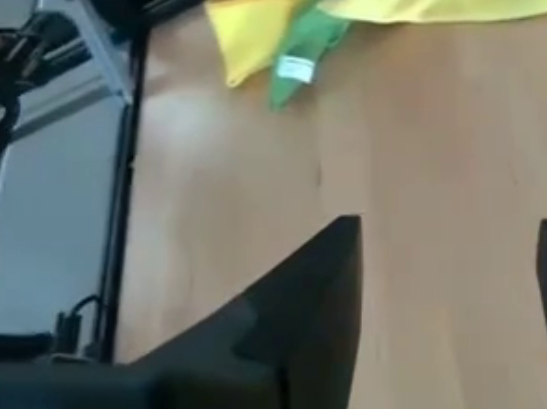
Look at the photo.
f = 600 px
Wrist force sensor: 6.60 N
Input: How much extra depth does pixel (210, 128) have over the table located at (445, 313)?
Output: The range offset of pixel (210, 128) beyond the table located at (445, 313) is 22.7 centimeters.
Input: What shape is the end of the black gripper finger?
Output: It tapers to a narrow, blunt tip.
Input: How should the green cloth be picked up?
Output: Pinch a fold gently and lift.
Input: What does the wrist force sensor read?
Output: 6.60 N
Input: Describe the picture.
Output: A black gripper is over a light wooden surface with yellow and green cloths at the far edge and a dark frame on the left.
